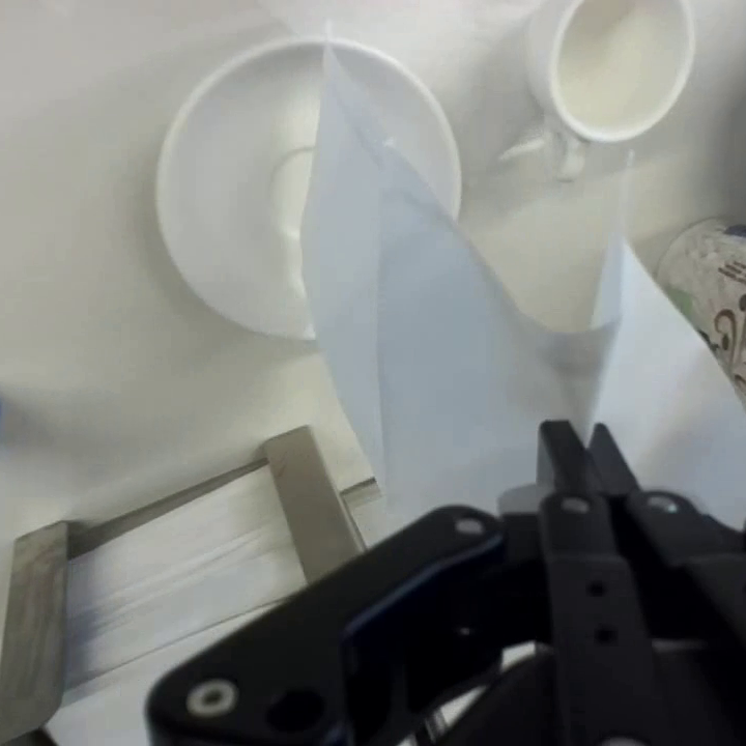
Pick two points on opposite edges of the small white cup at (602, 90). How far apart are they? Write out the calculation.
Physical size ≈ 6.0 cm
Endpoints: (532, 90), (682, 90)
Size in the image = 682 - 532 = 150 px
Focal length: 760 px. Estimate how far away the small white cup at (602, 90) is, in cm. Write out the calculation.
Depth = focal length * physical size / size in the image = 760 * 6.0 / 150 = 30.4 cm
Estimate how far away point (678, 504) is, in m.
0.129
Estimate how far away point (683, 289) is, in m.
0.382
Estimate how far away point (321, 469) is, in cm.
33.7
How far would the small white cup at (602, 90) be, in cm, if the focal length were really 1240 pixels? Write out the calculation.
Depth = focal length * physical size / size in the image = 1240 * 6.0 / 150 = 49.6 cm
